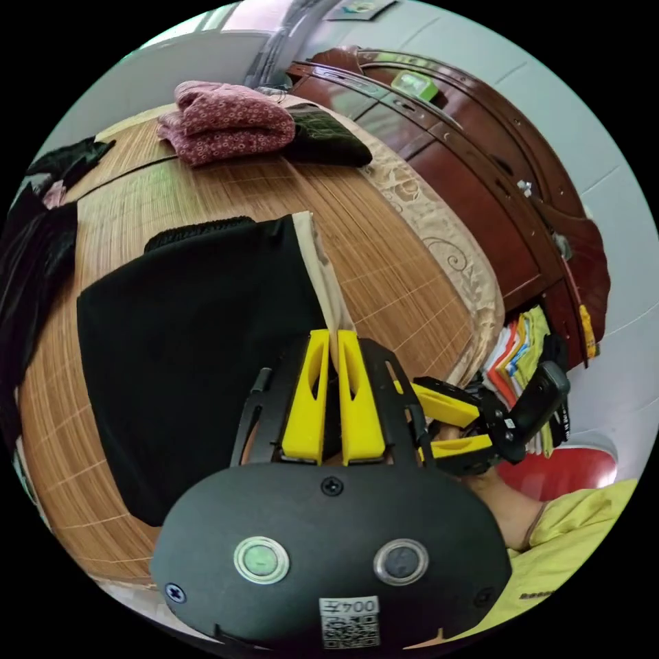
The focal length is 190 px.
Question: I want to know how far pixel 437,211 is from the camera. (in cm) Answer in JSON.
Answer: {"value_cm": 49.4}

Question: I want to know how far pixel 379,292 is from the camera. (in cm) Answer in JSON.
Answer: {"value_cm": 35.2}

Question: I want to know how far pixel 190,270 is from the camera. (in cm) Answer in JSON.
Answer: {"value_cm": 16.3}

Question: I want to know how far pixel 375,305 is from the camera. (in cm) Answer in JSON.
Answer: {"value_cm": 33.7}

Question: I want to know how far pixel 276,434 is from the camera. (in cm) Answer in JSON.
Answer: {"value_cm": 6.4}

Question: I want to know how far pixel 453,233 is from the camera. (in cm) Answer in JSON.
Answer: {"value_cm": 48.7}

